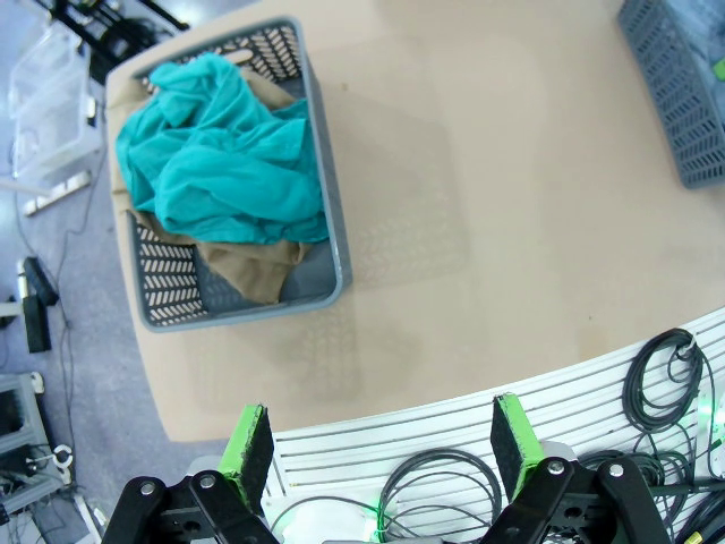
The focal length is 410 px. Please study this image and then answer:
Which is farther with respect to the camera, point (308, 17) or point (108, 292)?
point (108, 292)

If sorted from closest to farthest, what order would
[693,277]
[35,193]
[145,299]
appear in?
[145,299]
[693,277]
[35,193]

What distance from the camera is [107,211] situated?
1.538m

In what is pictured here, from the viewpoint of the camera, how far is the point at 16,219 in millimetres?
1632

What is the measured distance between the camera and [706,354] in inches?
21.67

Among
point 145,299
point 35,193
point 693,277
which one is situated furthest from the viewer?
point 35,193

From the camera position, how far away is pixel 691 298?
0.431 meters

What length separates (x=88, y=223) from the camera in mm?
1552

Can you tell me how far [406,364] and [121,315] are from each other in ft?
4.844

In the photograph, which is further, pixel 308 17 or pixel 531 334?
pixel 308 17

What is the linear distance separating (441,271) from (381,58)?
283 mm

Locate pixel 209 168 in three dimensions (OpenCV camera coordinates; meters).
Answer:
(-0.129, -0.089, 0.326)

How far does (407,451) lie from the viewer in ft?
2.058

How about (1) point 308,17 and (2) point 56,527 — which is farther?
(2) point 56,527

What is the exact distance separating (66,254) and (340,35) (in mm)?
1737

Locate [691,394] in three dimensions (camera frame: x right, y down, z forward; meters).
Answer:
(0.590, 0.218, 0.545)

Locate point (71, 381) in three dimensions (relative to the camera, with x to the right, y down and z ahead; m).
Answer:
(-1.363, 0.509, 1.558)

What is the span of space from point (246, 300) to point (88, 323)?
1.500 metres

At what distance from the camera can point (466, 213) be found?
0.473 m

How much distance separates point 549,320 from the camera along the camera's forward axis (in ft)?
1.511

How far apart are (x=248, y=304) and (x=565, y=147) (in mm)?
443

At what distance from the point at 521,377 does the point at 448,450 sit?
0.223 meters

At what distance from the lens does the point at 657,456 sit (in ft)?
1.815
